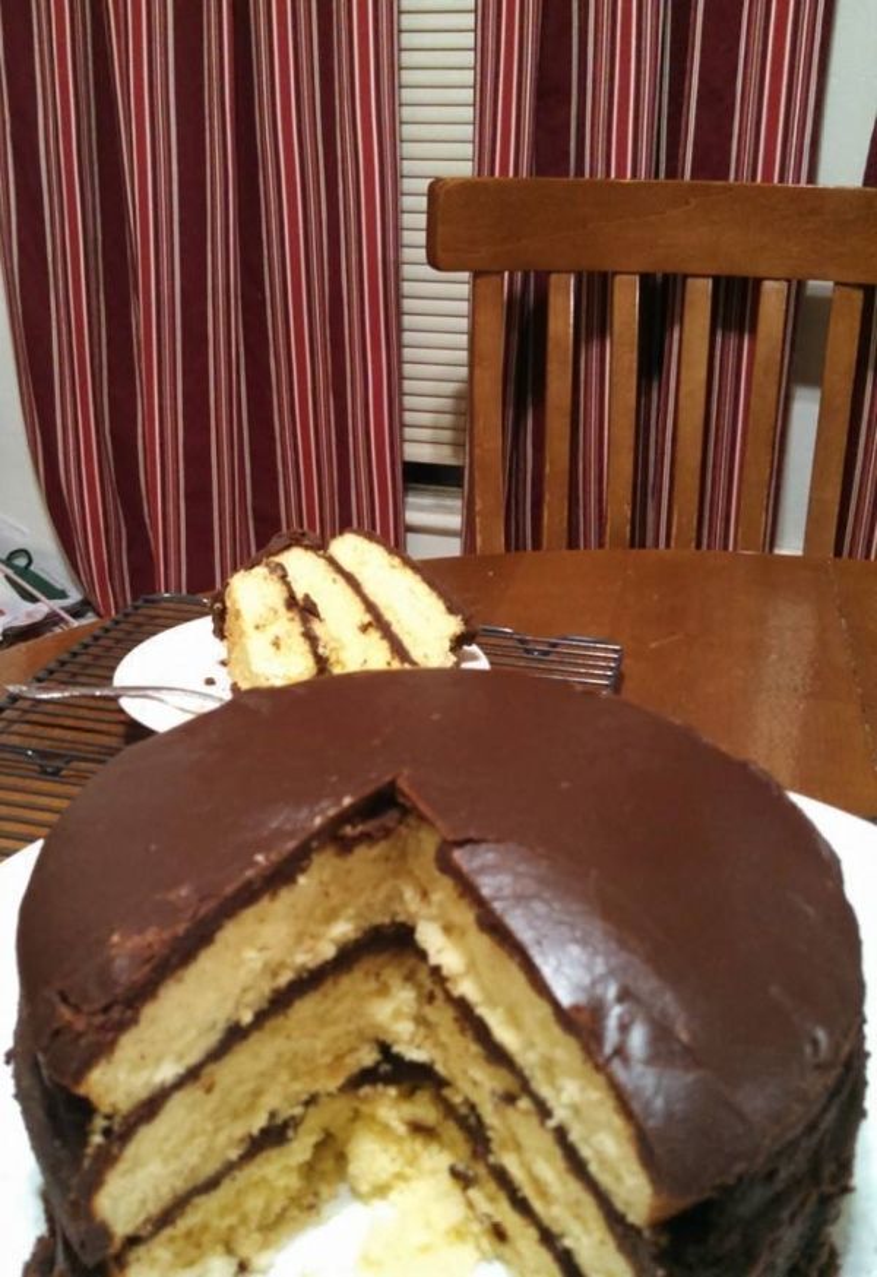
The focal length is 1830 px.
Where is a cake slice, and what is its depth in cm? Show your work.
Position in the image: (300, 619)
Endpoints: (215, 600), (415, 661)
Size in pixels = √((415 - 215)² + (661 - 600)²) = 209 px
Real size ≈ 9.7 cm
Depth = focal length × real size / size in pixels = 1830 × 9.7 / 209 = 84.9 cm
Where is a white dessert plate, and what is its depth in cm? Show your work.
Position in the image: (195, 672)
Endpoints: (113, 677), (481, 651)
Size in pixels = √((481 - 113)² + (677 - 651)²) = 369 px
Real size ≈ 17.1 cm
Depth = focal length × real size / size in pixels = 1830 × 17.1 / 369 = 84.8 cm
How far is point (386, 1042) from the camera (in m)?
0.67
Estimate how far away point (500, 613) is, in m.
0.91
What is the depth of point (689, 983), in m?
0.56
